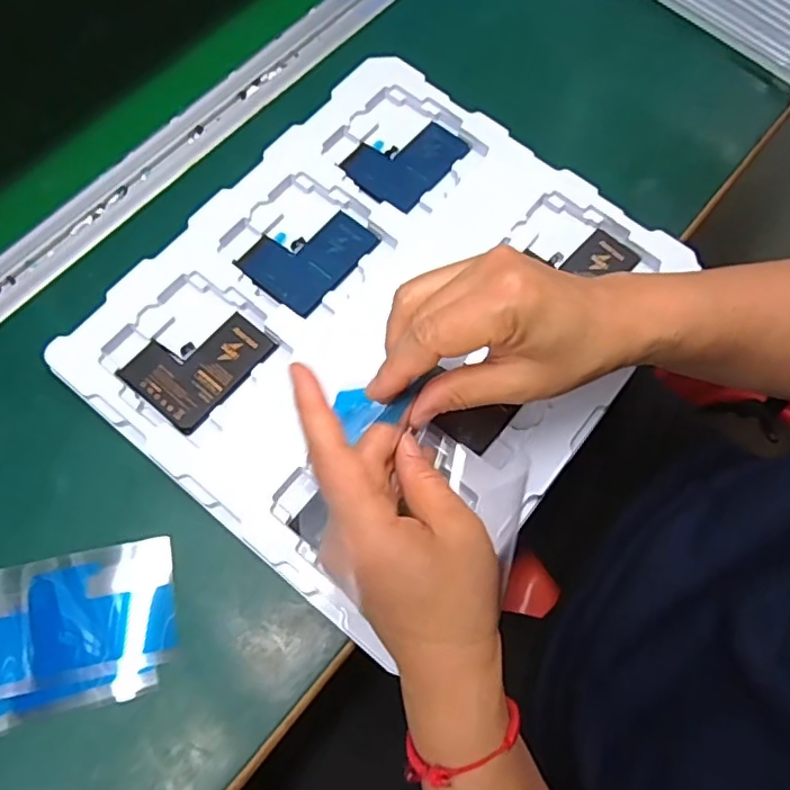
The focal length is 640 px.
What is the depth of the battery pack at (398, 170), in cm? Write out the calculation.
Endpoints: (368, 195), (439, 125)
Real span: about 6.9 cm
Span in pixels = sqrt((439 - 368)^2 + (195 - 125)^2) = 100 px
Distance from the camera = focal length * real span / span in pixels = 640 * 6.9 / 100 = 44.2 cm
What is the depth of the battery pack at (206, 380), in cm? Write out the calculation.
Endpoints: (239, 314), (149, 404)
Real span: about 7.8 cm
Span in pixels = sqrt((239 - 149)^2 + (404 - 314)^2) = 127 px
Distance from the camera = focal length * real span / span in pixels = 640 * 7.8 / 127 = 39.3 cm
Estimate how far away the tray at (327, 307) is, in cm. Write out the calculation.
Endpoints: (572, 171), (240, 540)
Real span: about 31.6 cm
Span in pixels = sqrt((572 - 240)^2 + (540 - 171)^2) = 496 px
Distance from the camera = focal length * real span / span in pixels = 640 * 31.6 / 496 = 40.8 cm
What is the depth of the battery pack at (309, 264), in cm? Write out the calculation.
Endpoints: (345, 213), (266, 293)
Real span: about 7.4 cm
Span in pixels = sqrt((345 - 266)^2 + (293 - 213)^2) = 112 px
Distance from the camera = focal length * real span / span in pixels = 640 * 7.4 / 112 = 42.3 cm
